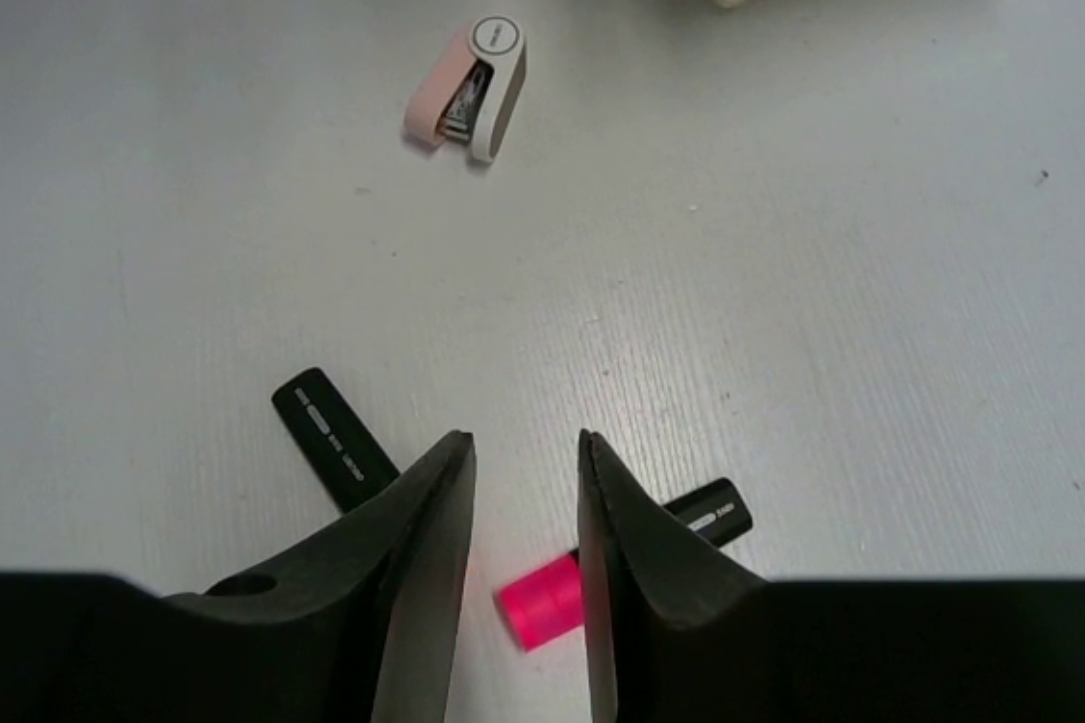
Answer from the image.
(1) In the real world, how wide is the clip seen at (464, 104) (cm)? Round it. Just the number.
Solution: 4
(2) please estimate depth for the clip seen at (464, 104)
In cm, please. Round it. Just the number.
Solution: 34
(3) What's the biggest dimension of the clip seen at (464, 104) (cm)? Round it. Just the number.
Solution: 6
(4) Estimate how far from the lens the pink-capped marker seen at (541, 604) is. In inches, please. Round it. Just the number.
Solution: 11
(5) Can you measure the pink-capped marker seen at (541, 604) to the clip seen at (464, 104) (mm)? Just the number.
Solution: 218
